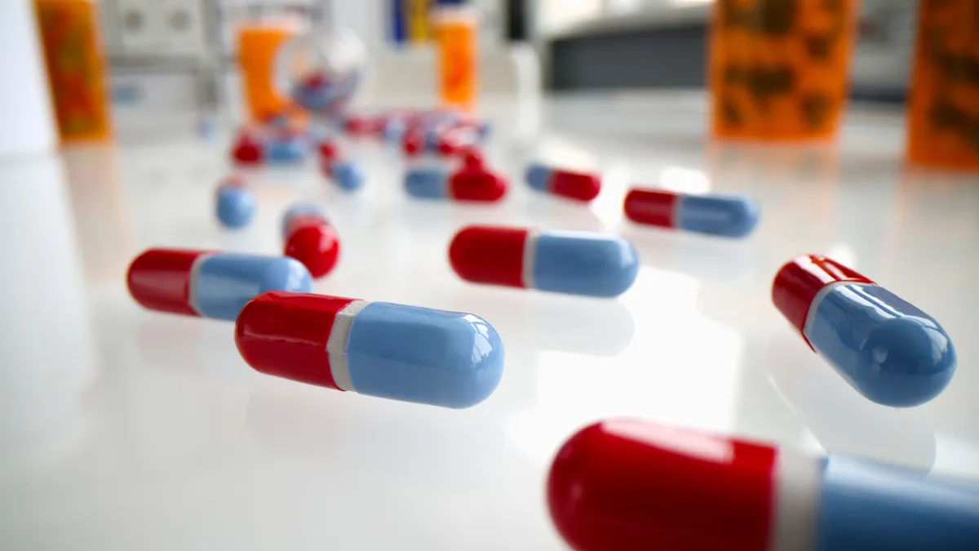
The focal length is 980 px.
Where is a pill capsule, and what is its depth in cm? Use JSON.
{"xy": [372, 347], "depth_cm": 7.1}
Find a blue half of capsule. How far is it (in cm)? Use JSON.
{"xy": [424, 355], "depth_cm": 6.9}
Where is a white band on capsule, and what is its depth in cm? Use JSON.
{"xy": [341, 344], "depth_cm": 7.2}
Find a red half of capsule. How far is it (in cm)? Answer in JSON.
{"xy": [289, 335], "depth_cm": 7.5}
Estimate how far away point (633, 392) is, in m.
0.079
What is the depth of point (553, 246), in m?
0.095
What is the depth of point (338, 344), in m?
0.073
